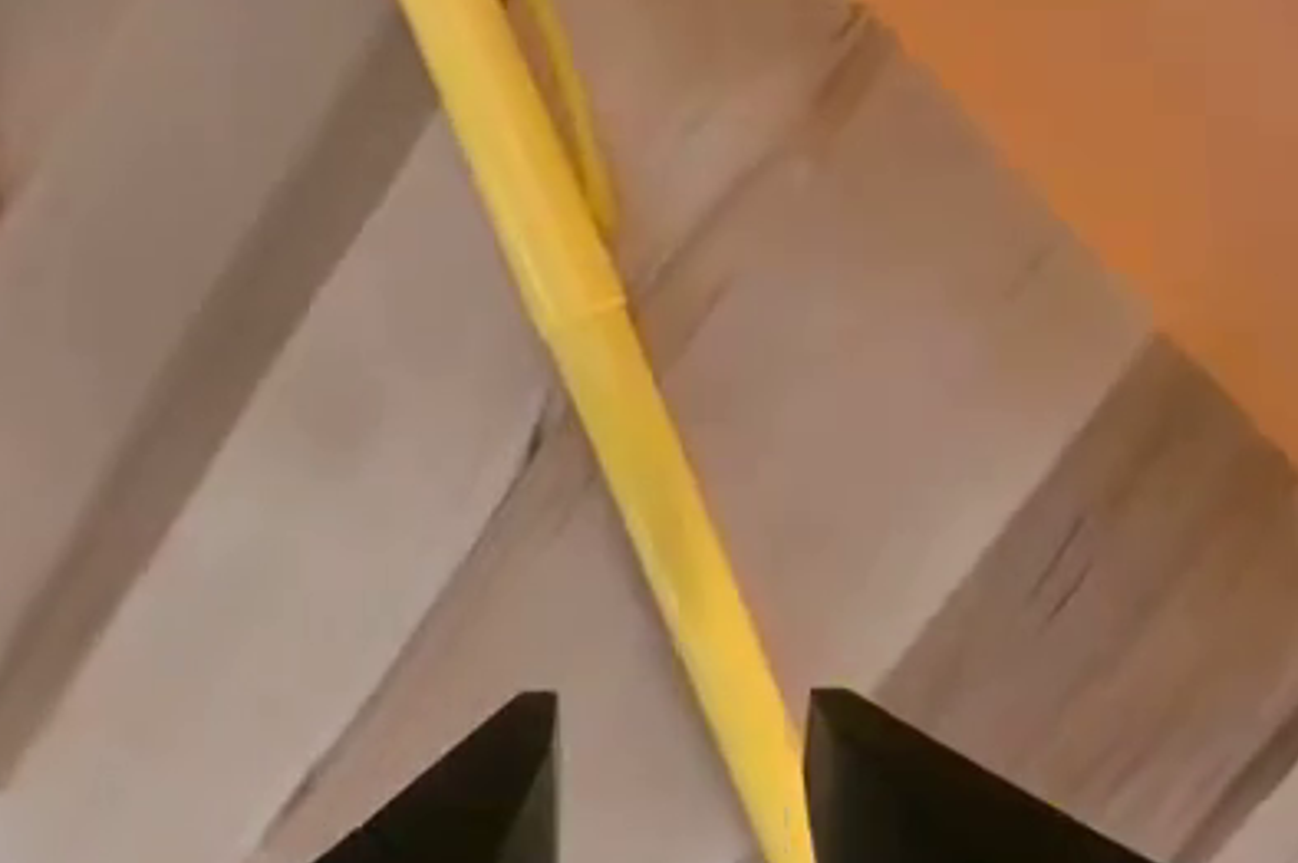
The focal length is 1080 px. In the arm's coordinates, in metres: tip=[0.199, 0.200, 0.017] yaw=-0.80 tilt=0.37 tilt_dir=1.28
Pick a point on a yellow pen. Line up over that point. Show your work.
Yellow pen: pixel (607, 354)
Spot straight below the gripper: (717, 695)
Offset right in the image ≈ -0.013 m
Offset up in the image ≈ 0.042 m
Image right, in the arm's axes = (cos(yaw), sin(yaw)) = (cos(-0.80), sin(-0.80)) = (0.697, -0.717)
Image up, in the arm's axes = (-sin(yaw), cos(yaw)) = (0.717, 0.697)
Move = offset right × image right + offset up × image up = -0.013 × (0.697, -0.717) + 0.042 × (0.717, 0.697) = (0.021, 0.039) m
Goal = tip + move = (0.199, 0.200) + (0.021, 0.039) = (0.220, 0.239) m
Length of the move = √(0.021² + 0.039²) = 0.044 m
Lined up before moving (within 0.02 m)? 0.044 ≥ 0.02, so no
